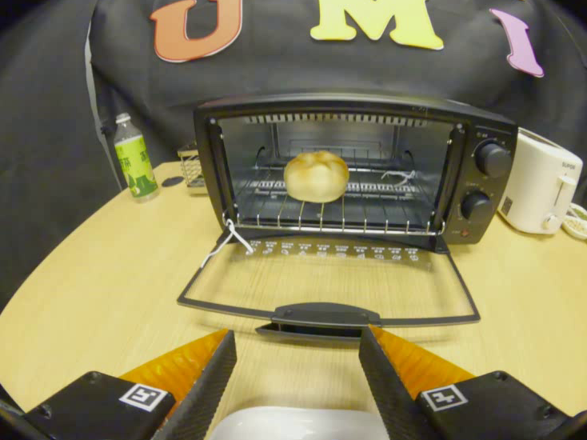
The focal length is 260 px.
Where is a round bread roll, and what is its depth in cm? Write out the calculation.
Location: (316, 175)
Edge pixels: (283, 177), (349, 177)
Span in pixels = 349 - 283 = 66 px
Real span ~ 7.2 cm
Distance = focal length * real span / span in pixels = 260 * 7.2 / 66 = 28.4 cm
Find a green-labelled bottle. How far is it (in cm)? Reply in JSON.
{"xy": [135, 158], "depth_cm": 39.6}
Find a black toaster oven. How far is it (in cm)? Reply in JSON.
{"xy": [469, 172], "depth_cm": 21.3}
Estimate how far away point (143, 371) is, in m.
0.082
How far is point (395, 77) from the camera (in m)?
0.489
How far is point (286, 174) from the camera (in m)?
0.284
